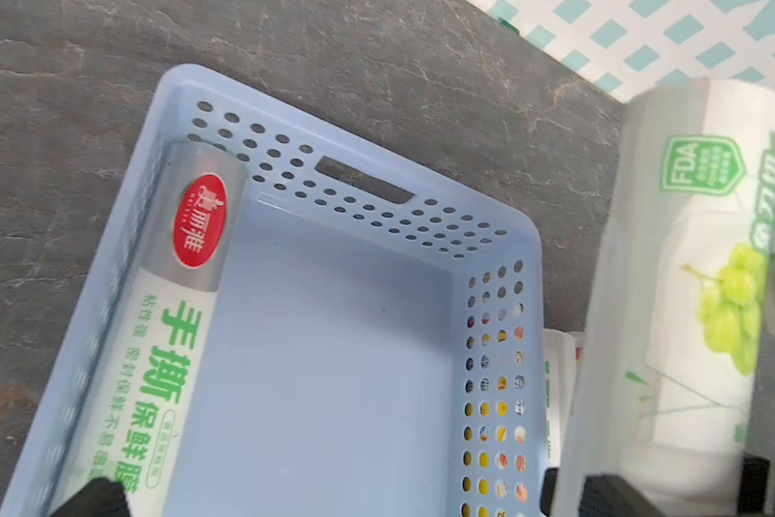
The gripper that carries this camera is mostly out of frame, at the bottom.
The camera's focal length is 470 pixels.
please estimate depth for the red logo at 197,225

0.252 metres.

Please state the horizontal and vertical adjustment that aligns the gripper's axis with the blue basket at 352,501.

0.004 metres right and 0.176 metres down.

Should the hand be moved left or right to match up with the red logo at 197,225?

Left.

